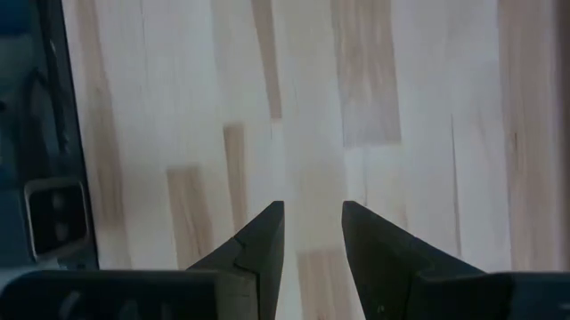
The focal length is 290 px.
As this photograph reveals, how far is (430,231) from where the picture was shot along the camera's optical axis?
0.742 ft

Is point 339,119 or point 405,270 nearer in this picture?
point 405,270

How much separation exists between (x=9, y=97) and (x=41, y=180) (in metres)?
0.060

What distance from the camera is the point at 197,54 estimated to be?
20.4cm

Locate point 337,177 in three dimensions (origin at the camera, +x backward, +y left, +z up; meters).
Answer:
(-0.217, -0.039, -0.012)

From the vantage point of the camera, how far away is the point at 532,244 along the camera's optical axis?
0.772ft

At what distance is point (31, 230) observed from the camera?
5.89 inches

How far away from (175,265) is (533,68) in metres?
0.317

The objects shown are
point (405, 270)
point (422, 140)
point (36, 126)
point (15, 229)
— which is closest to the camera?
point (405, 270)

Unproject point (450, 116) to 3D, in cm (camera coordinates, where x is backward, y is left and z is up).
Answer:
(-22.4, -12.8, 3.6)

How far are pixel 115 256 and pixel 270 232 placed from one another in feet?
0.586

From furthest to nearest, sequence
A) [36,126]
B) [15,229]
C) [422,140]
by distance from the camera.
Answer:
[422,140] → [36,126] → [15,229]

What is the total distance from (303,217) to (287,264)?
0.037m

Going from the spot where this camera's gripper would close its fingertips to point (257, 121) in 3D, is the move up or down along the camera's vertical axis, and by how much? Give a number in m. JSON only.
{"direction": "up", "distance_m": 0.048}

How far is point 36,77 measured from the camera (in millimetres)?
192

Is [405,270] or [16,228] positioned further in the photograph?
[16,228]

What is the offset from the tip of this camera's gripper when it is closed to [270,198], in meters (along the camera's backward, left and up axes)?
(-0.104, 0.022, -0.009)

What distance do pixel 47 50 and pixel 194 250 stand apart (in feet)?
0.558

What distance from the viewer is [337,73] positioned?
0.214 meters

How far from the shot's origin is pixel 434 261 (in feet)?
0.201

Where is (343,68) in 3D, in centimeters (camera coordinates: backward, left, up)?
(-21.4, -4.2, 6.9)

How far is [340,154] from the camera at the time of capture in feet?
0.710

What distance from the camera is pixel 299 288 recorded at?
21.8 centimetres

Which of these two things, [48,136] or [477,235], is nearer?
[48,136]

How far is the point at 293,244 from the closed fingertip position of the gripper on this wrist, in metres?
0.115

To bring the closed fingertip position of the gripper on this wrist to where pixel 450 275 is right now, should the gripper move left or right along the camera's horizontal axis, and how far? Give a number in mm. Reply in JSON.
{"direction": "right", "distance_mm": 21}

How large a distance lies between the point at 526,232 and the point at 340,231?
0.516 ft
